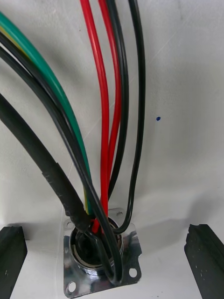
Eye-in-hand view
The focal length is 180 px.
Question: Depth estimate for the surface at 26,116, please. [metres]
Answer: approximately 0.077 metres

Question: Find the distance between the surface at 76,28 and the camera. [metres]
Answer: approximately 0.064 metres

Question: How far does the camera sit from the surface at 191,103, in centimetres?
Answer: approximately 7.9 centimetres

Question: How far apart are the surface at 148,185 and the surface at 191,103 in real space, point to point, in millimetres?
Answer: approximately 46 millimetres

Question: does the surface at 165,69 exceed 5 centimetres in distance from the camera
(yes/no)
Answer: yes

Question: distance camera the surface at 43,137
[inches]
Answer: approximately 3.2 inches

